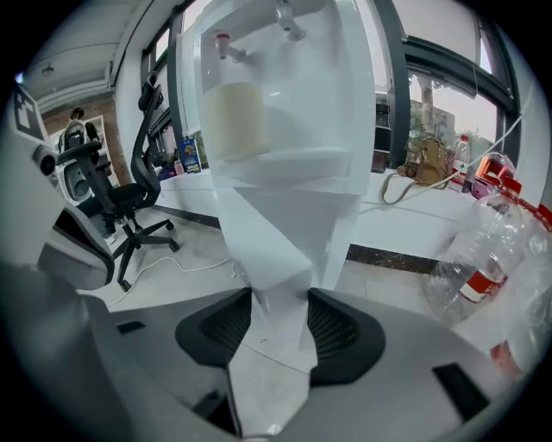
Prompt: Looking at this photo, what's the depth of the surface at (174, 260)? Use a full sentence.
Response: The distance between the lens and the surface at (174, 260) is 632 millimetres.

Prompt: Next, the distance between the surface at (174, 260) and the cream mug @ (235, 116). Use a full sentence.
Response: The vector from the surface at (174, 260) to the cream mug @ (235, 116) has a length of 832 millimetres.

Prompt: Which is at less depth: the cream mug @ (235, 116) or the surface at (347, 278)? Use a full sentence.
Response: Checking the cream mug @ (235, 116) against the surface at (347, 278), the one with less depth is the cream mug @ (235, 116).

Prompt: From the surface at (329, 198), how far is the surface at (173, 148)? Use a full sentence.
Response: Measured point to point, the surface at (329, 198) and the surface at (173, 148) are 1844 millimetres apart.

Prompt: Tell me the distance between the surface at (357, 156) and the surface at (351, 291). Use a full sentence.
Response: The distance of the surface at (357, 156) from the surface at (351, 291) is about 484 millimetres.

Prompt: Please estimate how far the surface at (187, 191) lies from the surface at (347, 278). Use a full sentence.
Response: The distance from the surface at (187, 191) to the surface at (347, 278) is 1121 millimetres.

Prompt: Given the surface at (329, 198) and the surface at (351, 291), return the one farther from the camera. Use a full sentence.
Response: Of the surface at (329, 198) and the surface at (351, 291), the more distant from the viewpoint is the surface at (351, 291).

